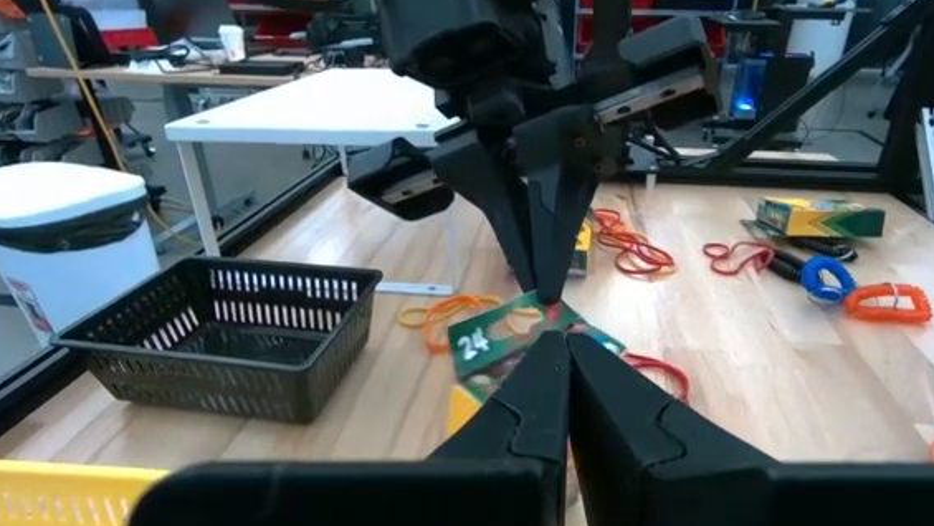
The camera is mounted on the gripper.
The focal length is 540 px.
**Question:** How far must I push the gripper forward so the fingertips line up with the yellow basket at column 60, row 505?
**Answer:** around 0.071 meters

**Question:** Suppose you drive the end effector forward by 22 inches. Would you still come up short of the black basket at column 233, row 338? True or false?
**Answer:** false

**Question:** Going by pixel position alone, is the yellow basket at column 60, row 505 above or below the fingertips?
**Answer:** below

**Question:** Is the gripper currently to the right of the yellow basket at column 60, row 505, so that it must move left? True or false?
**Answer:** true

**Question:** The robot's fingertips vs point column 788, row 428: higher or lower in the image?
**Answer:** higher

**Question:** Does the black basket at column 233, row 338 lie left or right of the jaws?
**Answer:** left

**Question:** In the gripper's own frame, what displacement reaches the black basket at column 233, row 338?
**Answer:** left by 0.220 meters; down by 0.126 meters; forward by 0.252 meters

